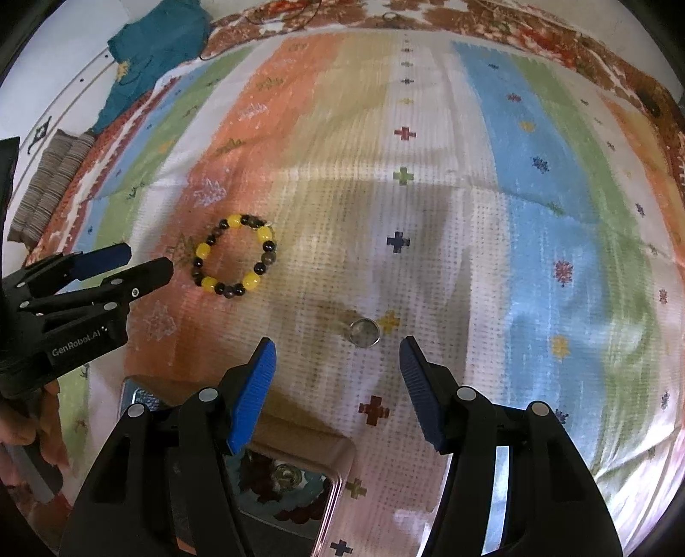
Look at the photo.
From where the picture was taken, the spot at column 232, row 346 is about 7.1 inches away.
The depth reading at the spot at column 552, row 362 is 5.4 inches.
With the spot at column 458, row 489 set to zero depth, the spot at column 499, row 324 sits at 4.4 inches.
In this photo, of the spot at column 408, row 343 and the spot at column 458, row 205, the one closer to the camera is the spot at column 408, row 343.
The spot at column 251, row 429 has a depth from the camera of 3.1 inches.
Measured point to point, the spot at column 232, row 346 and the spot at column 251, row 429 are 4.4 inches apart.
